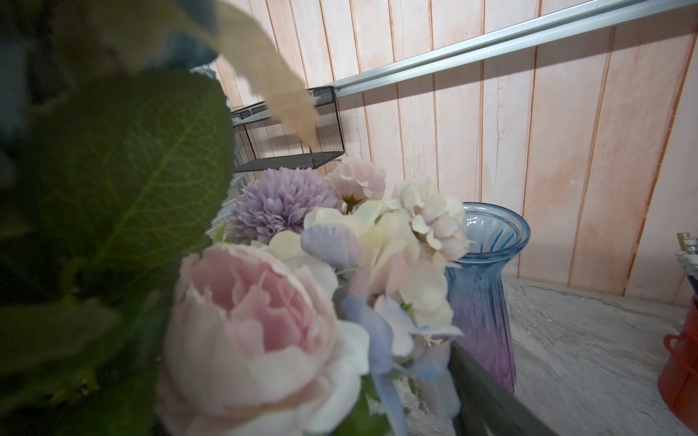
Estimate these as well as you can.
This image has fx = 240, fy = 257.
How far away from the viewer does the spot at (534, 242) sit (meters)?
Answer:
~0.440 m
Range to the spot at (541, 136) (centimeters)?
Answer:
~37.9 cm
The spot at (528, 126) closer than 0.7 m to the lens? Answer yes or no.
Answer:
yes
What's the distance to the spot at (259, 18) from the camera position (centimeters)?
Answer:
~57.8 cm
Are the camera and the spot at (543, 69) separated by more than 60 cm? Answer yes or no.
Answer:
no
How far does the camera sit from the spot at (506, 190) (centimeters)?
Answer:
~43.5 cm
